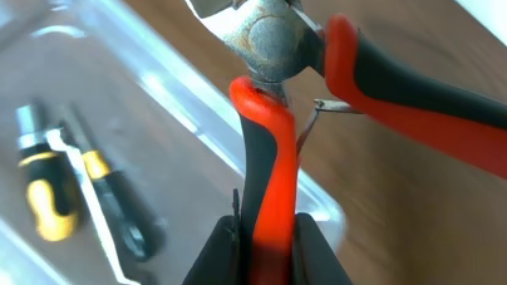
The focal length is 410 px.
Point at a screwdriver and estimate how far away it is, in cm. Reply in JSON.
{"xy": [52, 193], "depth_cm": 30.6}
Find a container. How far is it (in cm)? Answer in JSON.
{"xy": [9, 32], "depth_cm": 34.4}
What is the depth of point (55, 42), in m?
0.364
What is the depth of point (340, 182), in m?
0.394
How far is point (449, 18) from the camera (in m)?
0.475
